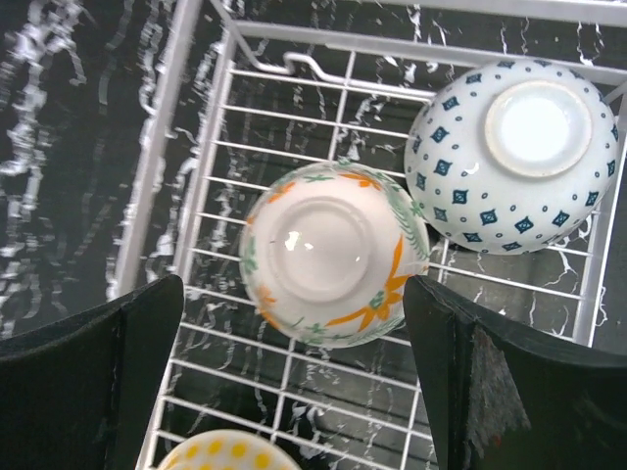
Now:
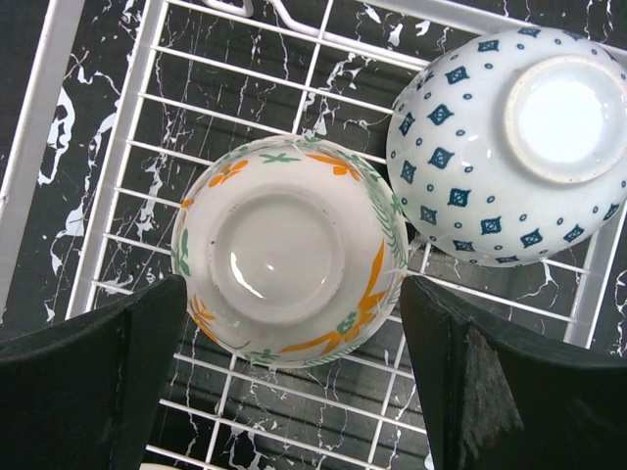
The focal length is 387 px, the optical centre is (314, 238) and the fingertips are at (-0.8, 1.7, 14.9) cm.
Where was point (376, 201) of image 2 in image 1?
[395, 205]
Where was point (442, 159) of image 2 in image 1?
[443, 168]
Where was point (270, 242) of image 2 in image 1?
[314, 239]
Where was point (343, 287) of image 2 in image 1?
[370, 270]
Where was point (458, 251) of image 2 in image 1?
[470, 242]
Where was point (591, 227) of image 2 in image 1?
[576, 212]
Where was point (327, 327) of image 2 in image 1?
[361, 303]
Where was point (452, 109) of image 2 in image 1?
[447, 129]
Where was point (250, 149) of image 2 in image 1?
[297, 174]
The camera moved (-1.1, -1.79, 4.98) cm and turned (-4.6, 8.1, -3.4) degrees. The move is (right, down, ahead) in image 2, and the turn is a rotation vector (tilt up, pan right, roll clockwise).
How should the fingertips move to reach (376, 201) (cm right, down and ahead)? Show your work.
Match in image 1: (395, 205)
Lens distortion: small
Without the rotation = (395, 205) rotated by (4.6, -8.1, 3.4) degrees = (342, 178)
Parallax in x = 342 − 376 = -34 px
Pixels from centre = 342 − 314 = 28 px
Depth = (focal length × move right − pixels from centre × move ahead) / parallax = (387 × (-1.1) − 28 × 4.98) / (-34) = (-425.7 − 139.44) / (-34) = -565.14 / (-34) = 16.6 cm
Right of the camera = (x − centre x) × depth / focal length = (376 − 314) × 16.6 / 387 = 2.7 cm
Down from the camera = (y − centre y) × depth / focal length = (201 − 238) × 16.6 / 387 = -1.6 cm
From the fingertips = (right, down, depth) − fingertips = (2.7, -1.6, 16.6) − (-0.8, 1.7, 14.9) = (3.5, -3.3, 1.7) cm
Between the fingers? no
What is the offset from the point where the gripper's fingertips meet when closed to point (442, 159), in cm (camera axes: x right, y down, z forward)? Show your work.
Match in image 1: (443, 168)
Lens distortion: small
Without the rotation = (443, 168) rotated by (4.6, -8.1, 3.4) degrees = (391, 145)
Parallax in x = 391 − 442 = -51 px
Pixels from centre = 391 − 314 = 77 px
Depth = (focal length × move right − pixels from centre × move ahead) / parallax = (387 × (-1.1) − 77 × 4.98) / (-51) = (-425.7 − 383.46) / (-51) = -809.16 / (-51) = 15.9 cm
Right of the camera = (x − centre x) × depth / focal length = (442 − 314) × 15.9 / 387 = 5.3 cm
Down from the camera = (y − centre y) × depth / focal length = (159 − 238) × 15.9 / 387 = -3.2 cm
From the fingertips = (right, down, depth) − fingertips = (5.3, -3.2, 15.9) − (-0.8, 1.7, 14.9) = (6.1, -4.9, 1.0) cm
Between the fingers? no
